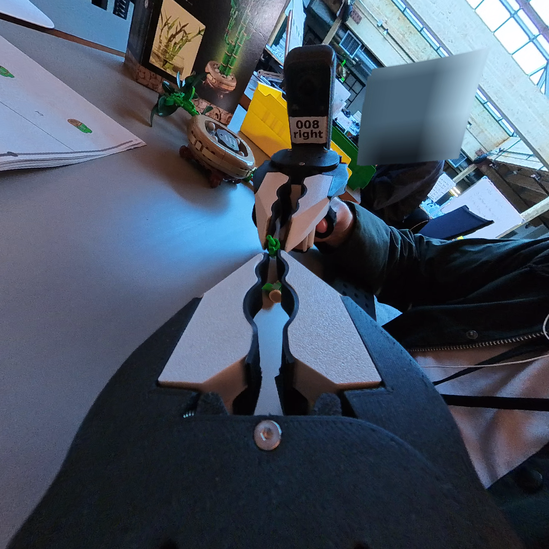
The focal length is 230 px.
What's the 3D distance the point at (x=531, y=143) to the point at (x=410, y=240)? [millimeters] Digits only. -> 6465
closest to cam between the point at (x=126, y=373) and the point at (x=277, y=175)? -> point at (x=126, y=373)
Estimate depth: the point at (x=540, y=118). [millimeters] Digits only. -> 4154
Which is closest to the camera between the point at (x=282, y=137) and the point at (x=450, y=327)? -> point at (x=450, y=327)
